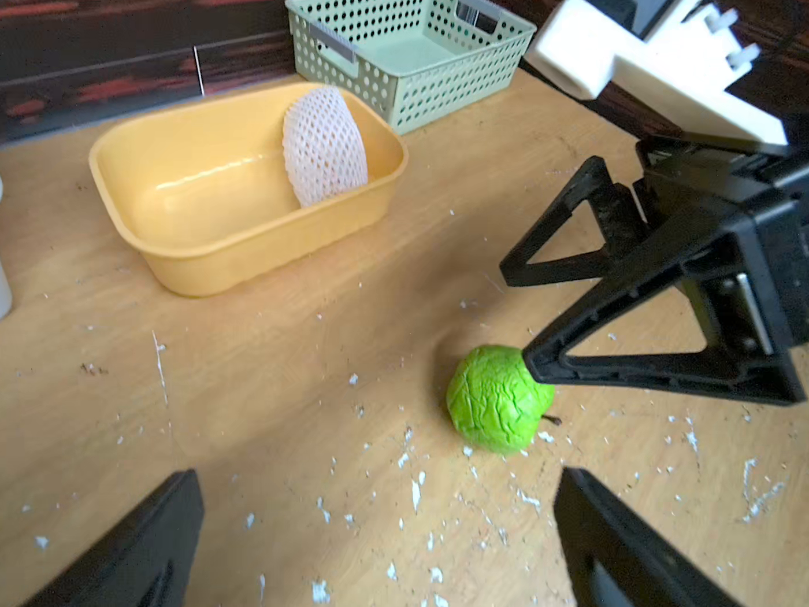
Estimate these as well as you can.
* **the apple sideways correction:** 7.4 centimeters to the right.
* **remaining gripper advance to the apple:** 10.6 centimeters.
